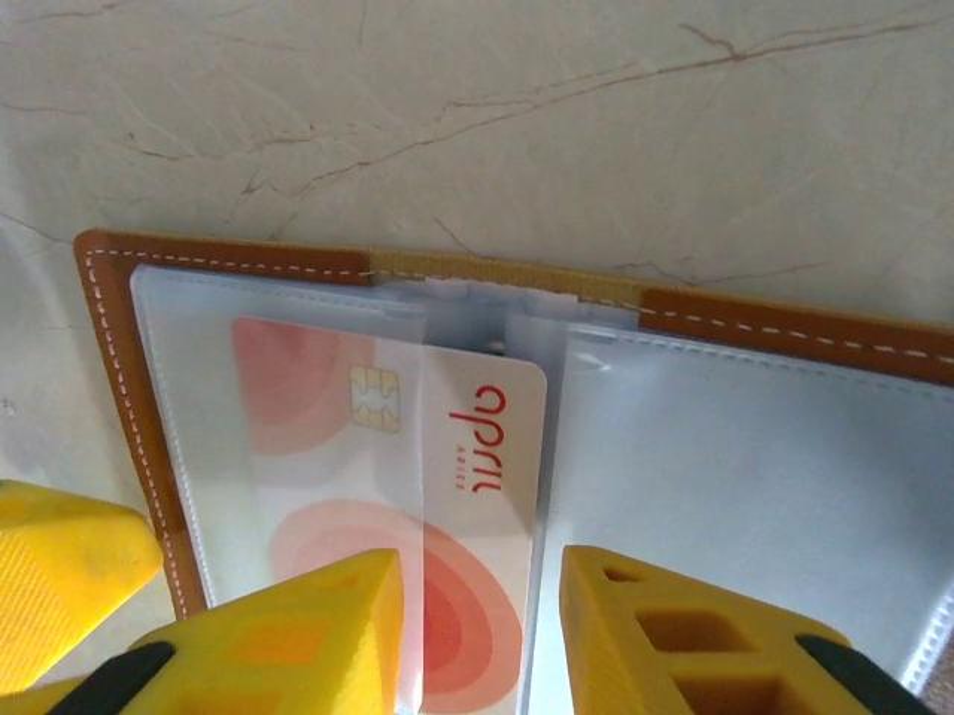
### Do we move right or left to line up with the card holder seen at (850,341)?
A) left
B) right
B

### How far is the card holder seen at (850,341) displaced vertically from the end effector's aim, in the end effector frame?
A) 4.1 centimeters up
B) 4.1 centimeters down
A

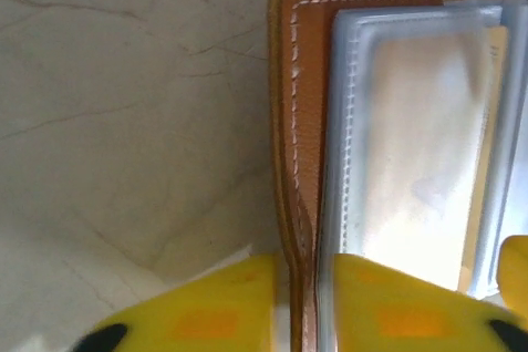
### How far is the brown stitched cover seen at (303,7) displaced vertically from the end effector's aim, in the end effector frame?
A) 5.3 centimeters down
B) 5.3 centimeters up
B

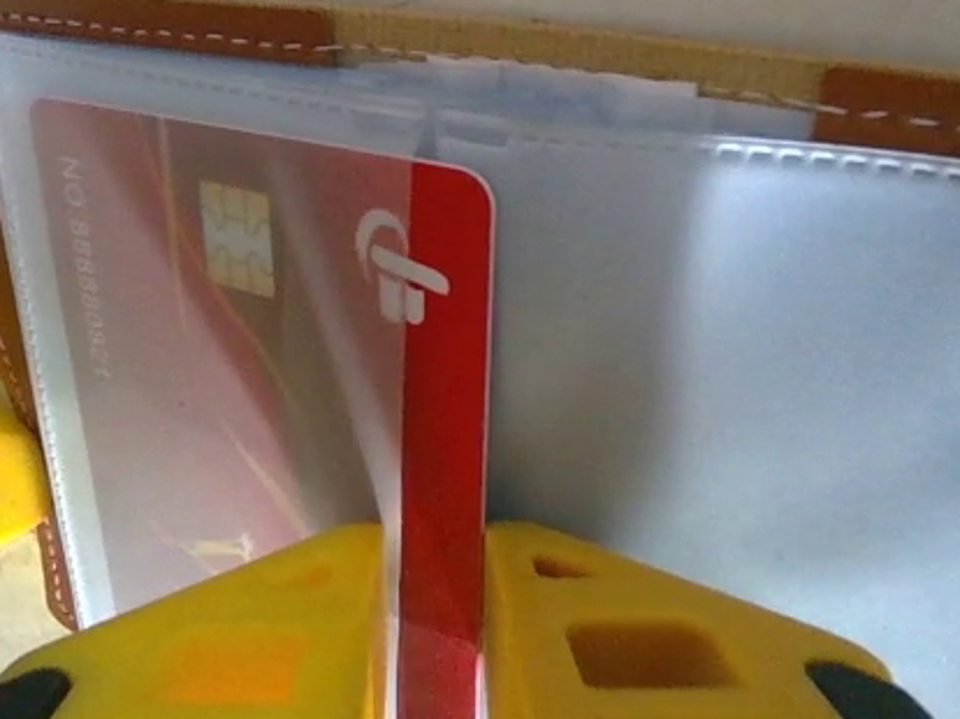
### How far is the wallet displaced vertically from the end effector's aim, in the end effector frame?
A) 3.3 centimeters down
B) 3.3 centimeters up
B

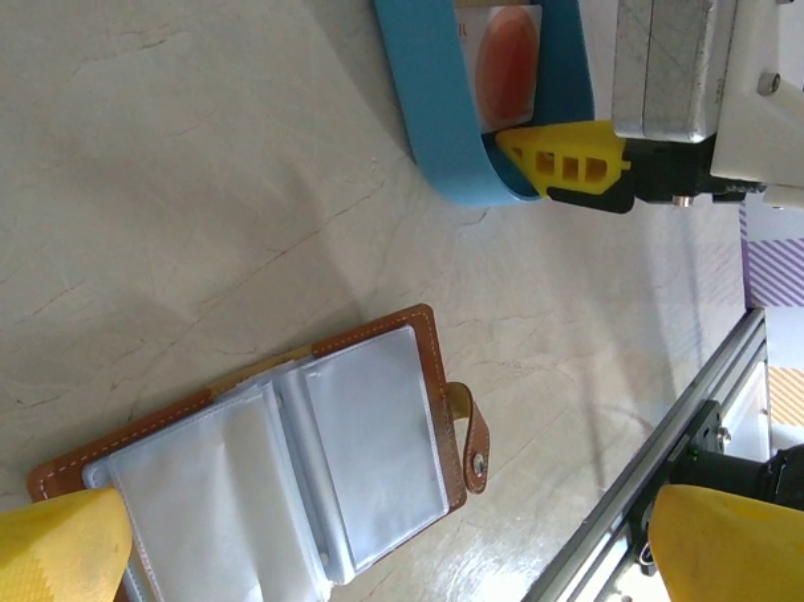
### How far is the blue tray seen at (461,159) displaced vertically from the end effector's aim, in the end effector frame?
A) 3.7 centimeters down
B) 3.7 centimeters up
B

